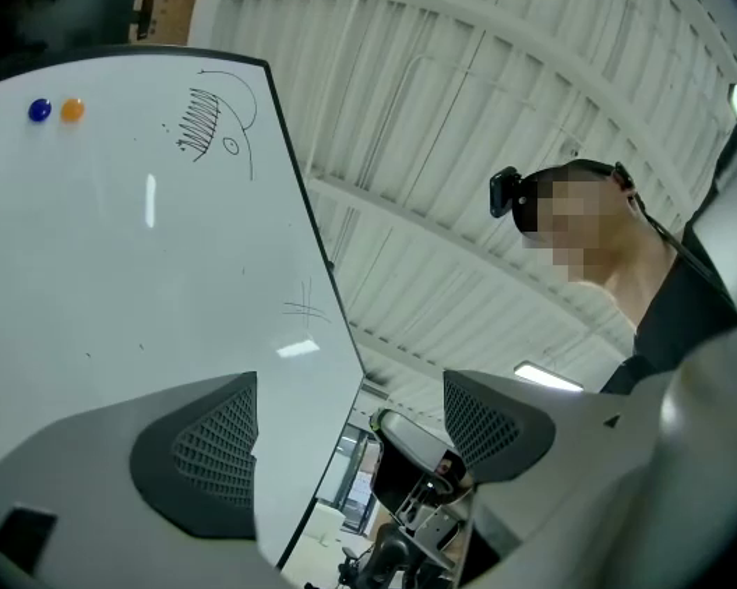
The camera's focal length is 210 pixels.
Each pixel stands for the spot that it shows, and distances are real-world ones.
line length the point at (469, 120) to the point at (486, 356) = 243.7 centimeters.
distance from camera to the point at (486, 345) = 226.1 centimeters.
the point at (331, 318) depth value = 65.8 centimeters.
